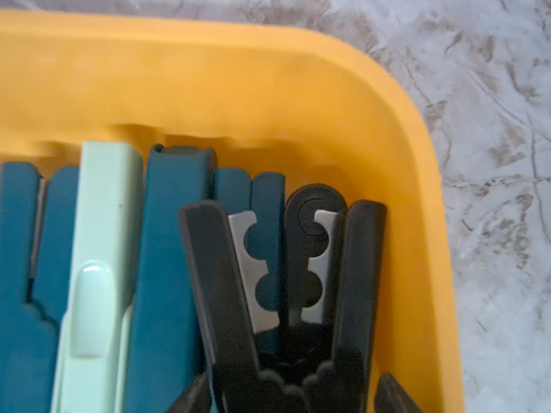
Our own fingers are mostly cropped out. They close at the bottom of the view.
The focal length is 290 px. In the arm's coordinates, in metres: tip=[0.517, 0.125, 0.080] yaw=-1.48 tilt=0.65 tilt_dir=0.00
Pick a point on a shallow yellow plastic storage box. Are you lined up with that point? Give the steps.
Shallow yellow plastic storage box: at (157, 73)
Where the gripper would land if it went straight down: (296, 391)
Offset right in the picture ≈ -0.052 m
Offset up in the picture ≈ 0.102 m
Picture right, in the arm's axes = (cos(yaw), sin(yaw)) = (cos(-1.48), sin(-1.48)) = (0.091, -0.996)
Picture up, in the arm's axes = (-sin(yaw), cos(yaw)) = (0.996, 0.091)
Move = offset right × picture right + offset up × picture up = -0.052 × (0.091, -0.996) + 0.102 × (0.996, 0.091) = (0.097, 0.061) m
Goal = tip + move = (0.517, 0.125) + (0.097, 0.061) = (0.614, 0.186) m
Distance to move = √(0.097² + 0.061²) = 0.115 m
Lined up (within 0.02 m)? 0.115 ≥ 0.02, so no
